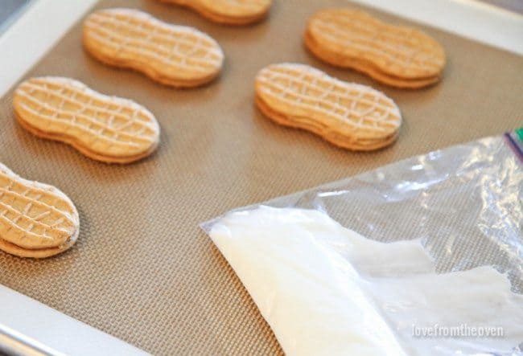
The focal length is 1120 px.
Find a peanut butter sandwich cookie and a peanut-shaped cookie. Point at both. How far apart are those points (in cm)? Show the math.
Peanut butter sandwich cookie: at (327, 107), depth ~ 46.7 cm
Peanut-shaped cookie: at (85, 120), depth ~ 45.3 cm
Gap across the image ~ 9.9 cm
Depth gap = 46.7 - 45.3 = 1.4 cm
Straight-line distance = sqrt(gap across the image**2 + depth gap**2) = sqrt(9.9**2 + 1.4**2) = 10.0 cm
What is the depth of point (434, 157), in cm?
45.7
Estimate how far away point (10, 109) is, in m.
0.463
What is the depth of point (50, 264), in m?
0.415
